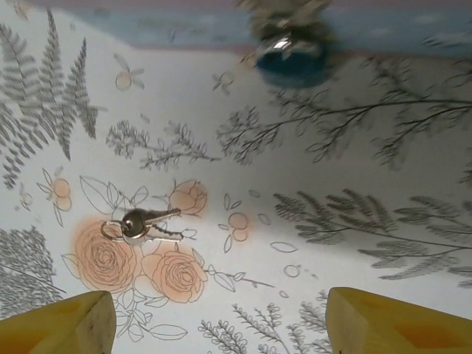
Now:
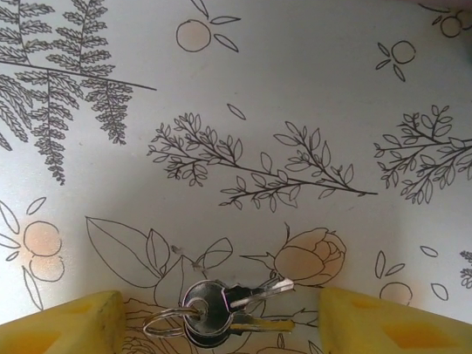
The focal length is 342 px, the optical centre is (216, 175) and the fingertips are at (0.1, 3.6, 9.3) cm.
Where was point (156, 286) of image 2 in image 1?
[112, 213]
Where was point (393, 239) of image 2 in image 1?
[232, 186]
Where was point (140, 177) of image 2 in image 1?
[103, 154]
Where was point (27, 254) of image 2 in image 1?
[55, 196]
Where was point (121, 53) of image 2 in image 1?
[92, 93]
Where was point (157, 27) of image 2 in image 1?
[107, 79]
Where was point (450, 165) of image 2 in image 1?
[260, 141]
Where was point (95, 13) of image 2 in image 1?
[81, 74]
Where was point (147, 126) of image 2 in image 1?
[105, 128]
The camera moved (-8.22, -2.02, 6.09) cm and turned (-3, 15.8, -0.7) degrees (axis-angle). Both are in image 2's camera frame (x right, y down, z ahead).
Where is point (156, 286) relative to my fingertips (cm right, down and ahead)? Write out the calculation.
In image 1: (112, 213)
Lens distortion: small
With the camera's turn undone = (112, 213) rotated by (3, -15.8, 0.7) degrees = (-3, 197)
Parallax in x = -3 - 156 = -159 px
Pixels from centre = -3 - 216 = -219 px
Depth = (focal length * move right - pixels from centre * move ahead) / parallax = (342 * (-8.22) - (-219) * 6.09) / (-159) = (-2811.24 - (-1333.71)) / (-159) = -1477.53 / (-159) = 9.3 cm
Right of the camera = (x - centre x) * depth / focal length = (156 - 216) * 9.3 / 342 = -1.6 cm
Down from the camera = (y - centre y) * depth / focal length = (286 - 175) * 9.3 / 342 = 3.0 cm
Offset = (right, down, depth) - fingertips = (-1.6, 3.0, 9.3) - (0.1, 3.6, 9.3) = (-1.7, -0.6, 0.0) cm
Between the fingers? yes
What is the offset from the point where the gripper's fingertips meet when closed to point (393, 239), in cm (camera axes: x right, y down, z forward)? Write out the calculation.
In image 1: (232, 186)
Lens distortion: small
With the camera's turn undone = (232, 186) rotated by (3, -15.8, 0.7) degrees = (136, 168)
Parallax in x = 136 - 393 = -257 px
Pixels from centre = 136 - 216 = -80 px
Depth = (focal length * move right - pixels from centre * move ahead) / parallax = (342 * (-8.22) - (-80) * 6.09) / (-257) = (-2811.24 - (-487.2)) / (-257) = -2324.04 / (-257) = 9.0 cm
Right of the camera = (x - centre x) * depth / focal length = (393 - 216) * 9.0 / 342 = 4.7 cm
Down from the camera = (y - centre y) * depth / focal length = (239 - 175) * 9.0 / 342 = 1.7 cm
Offset = (right, down, depth) - fingertips = (4.7, 1.7, 9.0) - (0.1, 3.6, 9.3) = (4.6, -1.9, -0.3) cm
Between the fingers? maybe
